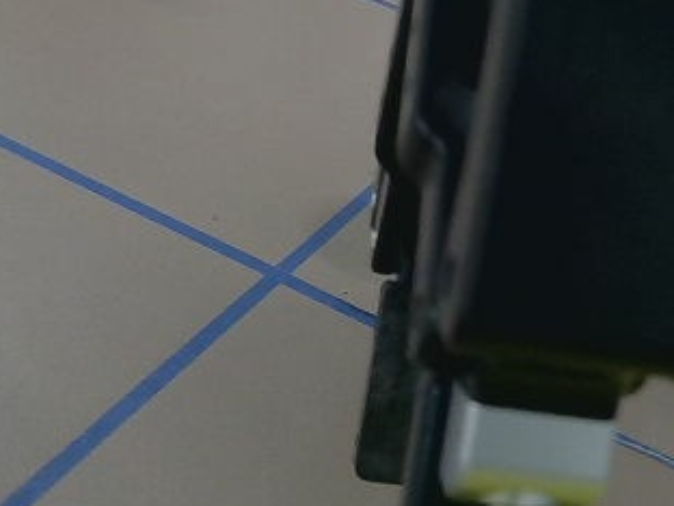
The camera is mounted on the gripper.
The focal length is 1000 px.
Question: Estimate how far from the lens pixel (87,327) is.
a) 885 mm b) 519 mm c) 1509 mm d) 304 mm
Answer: b

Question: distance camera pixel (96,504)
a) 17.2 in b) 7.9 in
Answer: a

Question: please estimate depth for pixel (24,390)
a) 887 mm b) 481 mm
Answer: b

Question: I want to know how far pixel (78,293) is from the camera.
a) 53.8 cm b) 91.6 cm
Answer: a

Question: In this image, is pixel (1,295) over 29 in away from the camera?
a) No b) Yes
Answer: a

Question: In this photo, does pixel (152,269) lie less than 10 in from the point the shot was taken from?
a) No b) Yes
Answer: a

